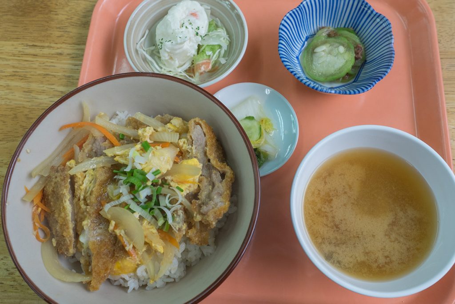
pixel <345, 241> depth value (cm): 27.5
the breaded pork cutlet at <208, 181> depth estimate (cm): 27.9
estimated 3D distance, the glazed ceramic dish at <273, 112> to the breaded pork cutlet at <208, 181> (cm): 9.1
range to the pickled green vegetable slice at <328, 58> (cm): 34.0
farther of the glazed ceramic dish at <273, 112> and the sliced onion at <59, 152>: glazed ceramic dish
camera depth of pixel <171, 226> (cm): 26.8
pixel <104, 154> depth (from camera) (cm): 28.4
